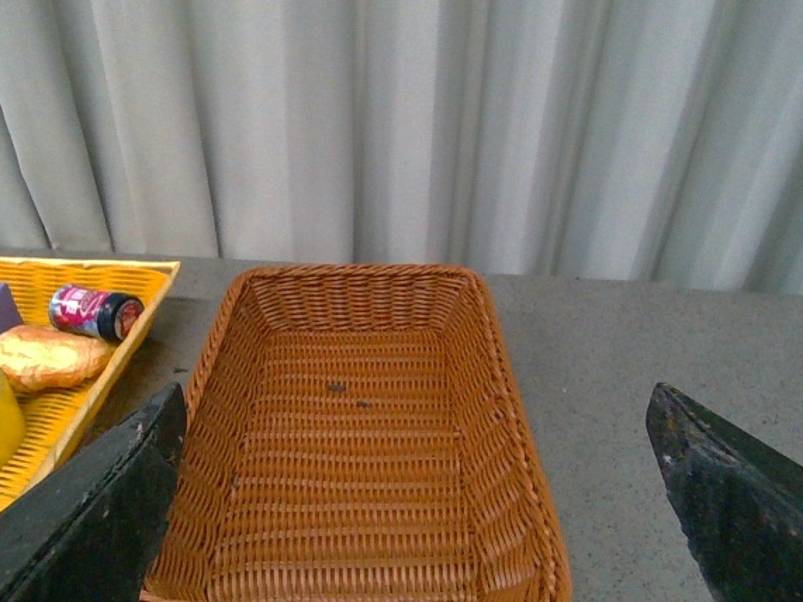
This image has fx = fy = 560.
Say whether the brown basket at 360,464 is less than 20 cm from the pincer tips. (yes/no) -> no
